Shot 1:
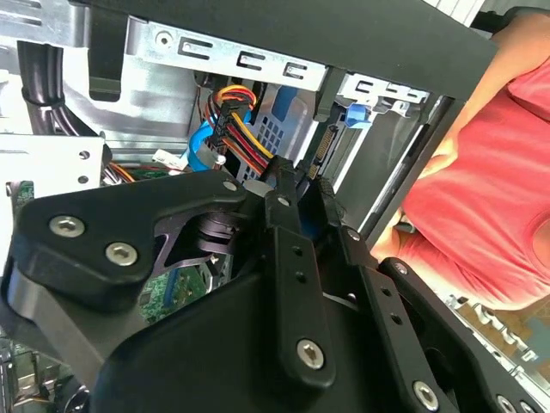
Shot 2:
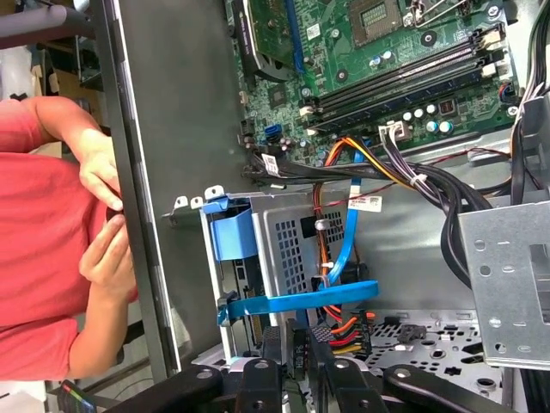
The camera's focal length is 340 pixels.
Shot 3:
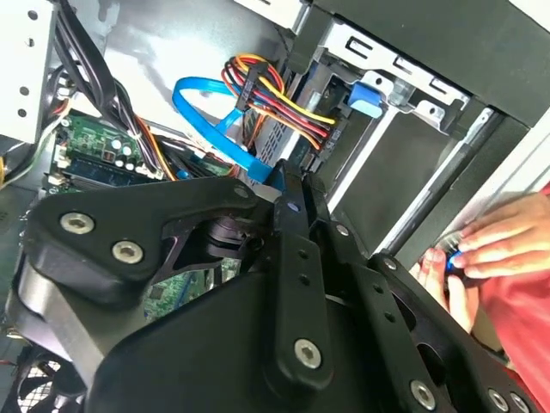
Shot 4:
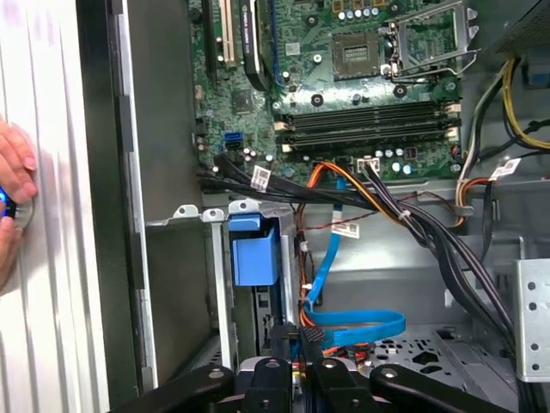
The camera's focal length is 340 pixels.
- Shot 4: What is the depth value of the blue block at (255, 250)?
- 19.0 cm
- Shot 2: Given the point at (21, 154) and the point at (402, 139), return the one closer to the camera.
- the point at (402, 139)
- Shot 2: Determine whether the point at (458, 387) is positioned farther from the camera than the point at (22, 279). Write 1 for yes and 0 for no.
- 0
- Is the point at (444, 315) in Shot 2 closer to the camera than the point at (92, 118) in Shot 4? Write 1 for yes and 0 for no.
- 0
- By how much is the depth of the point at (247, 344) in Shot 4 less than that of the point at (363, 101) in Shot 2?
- 10.0 cm
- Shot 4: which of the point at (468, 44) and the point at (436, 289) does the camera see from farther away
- the point at (436, 289)
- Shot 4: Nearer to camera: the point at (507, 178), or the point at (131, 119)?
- the point at (131, 119)
